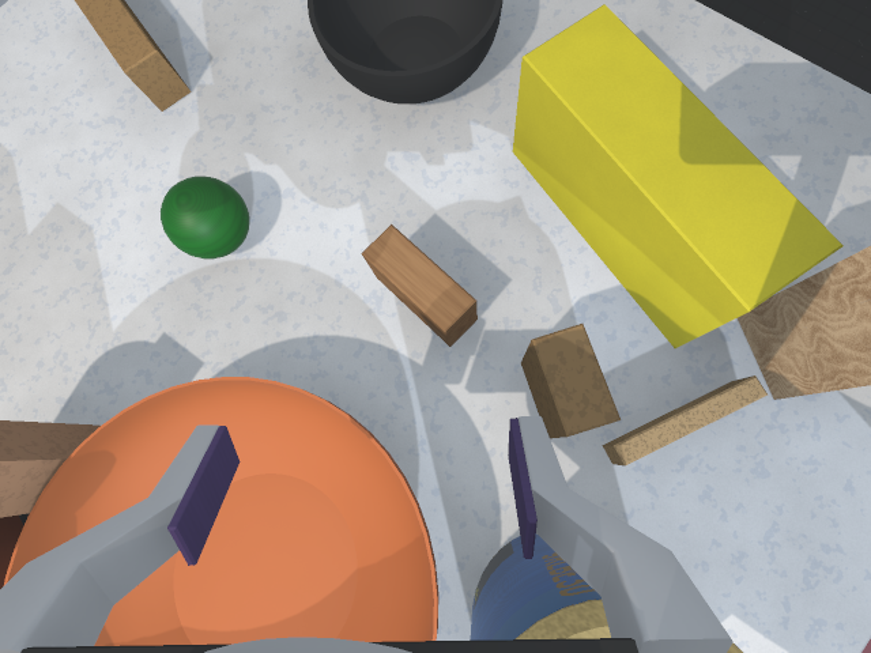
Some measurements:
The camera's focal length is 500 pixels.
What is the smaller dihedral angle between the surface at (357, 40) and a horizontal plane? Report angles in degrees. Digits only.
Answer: 48
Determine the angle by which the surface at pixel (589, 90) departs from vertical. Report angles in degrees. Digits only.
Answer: 90
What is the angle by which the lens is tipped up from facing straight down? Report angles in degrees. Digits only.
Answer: 14
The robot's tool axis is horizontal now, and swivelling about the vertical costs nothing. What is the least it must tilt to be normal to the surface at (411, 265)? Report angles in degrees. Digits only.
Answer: 90
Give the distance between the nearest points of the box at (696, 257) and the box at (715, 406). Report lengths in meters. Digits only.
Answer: 0.024
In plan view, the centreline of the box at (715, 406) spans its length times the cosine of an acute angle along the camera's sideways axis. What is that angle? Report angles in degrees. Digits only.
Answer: 25
